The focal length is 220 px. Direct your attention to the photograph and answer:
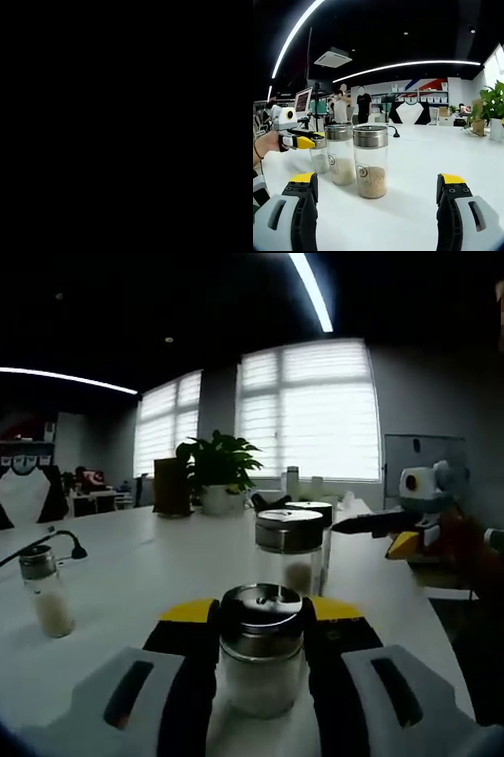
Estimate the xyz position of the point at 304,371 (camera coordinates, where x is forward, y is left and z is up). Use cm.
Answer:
(223.0, -59.7, 156.9)

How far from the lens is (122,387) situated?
2.99 metres

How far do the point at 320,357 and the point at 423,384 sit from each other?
4.135 ft

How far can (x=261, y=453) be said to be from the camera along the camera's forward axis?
2.59m

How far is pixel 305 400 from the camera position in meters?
2.27

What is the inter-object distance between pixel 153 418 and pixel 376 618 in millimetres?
4151

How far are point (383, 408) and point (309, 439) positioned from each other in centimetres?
89.8

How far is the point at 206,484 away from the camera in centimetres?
91.2

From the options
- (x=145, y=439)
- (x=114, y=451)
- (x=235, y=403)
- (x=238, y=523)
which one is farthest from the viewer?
(x=114, y=451)

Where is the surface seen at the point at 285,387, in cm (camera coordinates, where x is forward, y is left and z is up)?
(236.1, -39.4, 139.5)

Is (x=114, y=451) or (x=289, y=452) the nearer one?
(x=289, y=452)

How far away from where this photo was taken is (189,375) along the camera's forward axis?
3018 millimetres

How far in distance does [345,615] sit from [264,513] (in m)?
0.11

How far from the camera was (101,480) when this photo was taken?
104.35 inches

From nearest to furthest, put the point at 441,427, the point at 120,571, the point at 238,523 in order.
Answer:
the point at 120,571 < the point at 238,523 < the point at 441,427

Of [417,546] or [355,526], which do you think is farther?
[355,526]

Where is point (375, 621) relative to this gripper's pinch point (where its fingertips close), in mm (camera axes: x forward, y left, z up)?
(66, -129, -79)

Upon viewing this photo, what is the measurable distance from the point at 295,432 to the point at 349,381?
0.88 m

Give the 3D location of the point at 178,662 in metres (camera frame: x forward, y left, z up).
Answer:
(0.053, 0.023, -0.048)

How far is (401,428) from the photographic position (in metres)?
1.78

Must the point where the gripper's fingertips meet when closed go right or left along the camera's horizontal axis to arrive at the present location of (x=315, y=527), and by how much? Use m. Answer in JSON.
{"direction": "right", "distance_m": 0.044}

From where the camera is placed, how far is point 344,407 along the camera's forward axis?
208.7 cm

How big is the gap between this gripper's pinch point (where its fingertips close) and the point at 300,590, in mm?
54

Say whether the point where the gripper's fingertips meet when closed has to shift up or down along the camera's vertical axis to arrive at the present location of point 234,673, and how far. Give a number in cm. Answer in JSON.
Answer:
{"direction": "down", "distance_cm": 4.2}

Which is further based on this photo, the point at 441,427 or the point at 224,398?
the point at 224,398

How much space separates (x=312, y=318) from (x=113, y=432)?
4357 mm

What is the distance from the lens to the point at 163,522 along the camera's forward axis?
77.4 cm
